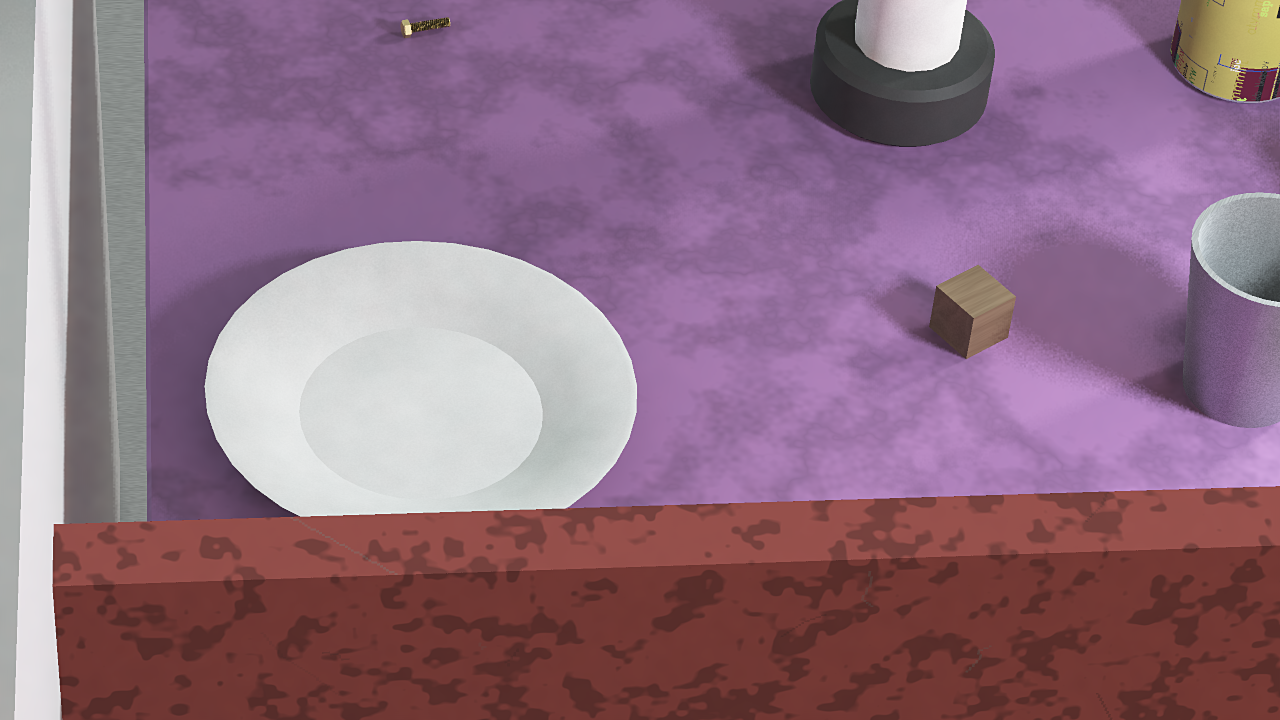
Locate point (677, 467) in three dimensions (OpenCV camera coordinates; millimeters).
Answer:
(16, 46, 1469)

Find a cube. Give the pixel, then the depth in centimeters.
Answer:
(972, 311), 151.5 centimeters

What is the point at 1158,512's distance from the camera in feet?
2.78

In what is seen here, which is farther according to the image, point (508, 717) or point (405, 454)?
point (405, 454)

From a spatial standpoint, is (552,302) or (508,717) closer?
(508,717)

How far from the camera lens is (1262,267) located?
4.975 feet

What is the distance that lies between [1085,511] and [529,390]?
664 mm

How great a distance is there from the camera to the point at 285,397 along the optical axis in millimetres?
1473

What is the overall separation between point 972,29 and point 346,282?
341 millimetres

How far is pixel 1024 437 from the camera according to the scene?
4.909 feet

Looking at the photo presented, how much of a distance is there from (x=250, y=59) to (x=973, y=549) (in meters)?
0.88

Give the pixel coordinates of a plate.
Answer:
(420, 385)

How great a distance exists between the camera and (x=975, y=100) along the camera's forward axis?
1.63m

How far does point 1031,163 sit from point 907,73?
0.07 meters

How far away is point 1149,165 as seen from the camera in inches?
64.35

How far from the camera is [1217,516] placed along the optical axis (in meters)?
0.85

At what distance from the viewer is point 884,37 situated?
1.61 metres

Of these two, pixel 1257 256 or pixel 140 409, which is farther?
pixel 140 409

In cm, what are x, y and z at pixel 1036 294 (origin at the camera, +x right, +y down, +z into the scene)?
(18.1, -3.0, 156.3)
